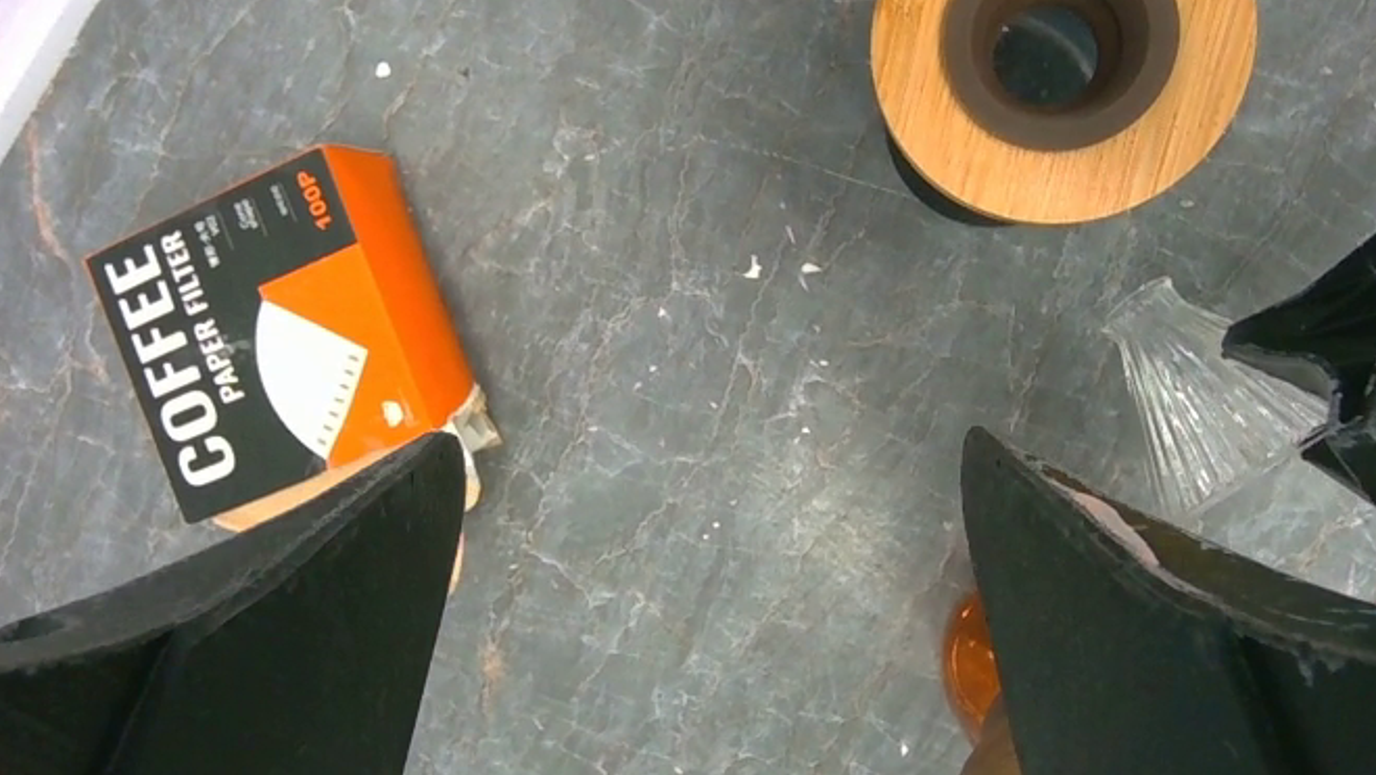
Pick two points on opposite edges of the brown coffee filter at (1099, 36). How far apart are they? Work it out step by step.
Real span ≈ 9.9 cm
Opposite edges: (873, 36), (1255, 36)
Span in pixels = 1255 − 873 = 382 px
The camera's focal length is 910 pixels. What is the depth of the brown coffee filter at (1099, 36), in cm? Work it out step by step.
Depth = focal length × real span / span in pixels = 910 × 9.9 / 382 = 23.6 cm
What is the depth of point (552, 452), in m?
0.429
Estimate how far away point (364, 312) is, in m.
0.381
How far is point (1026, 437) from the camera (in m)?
0.391
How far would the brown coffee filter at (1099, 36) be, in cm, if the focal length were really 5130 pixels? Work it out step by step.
Depth = focal length × real span / span in pixels = 5130 × 9.9 / 382 = 133.0 cm
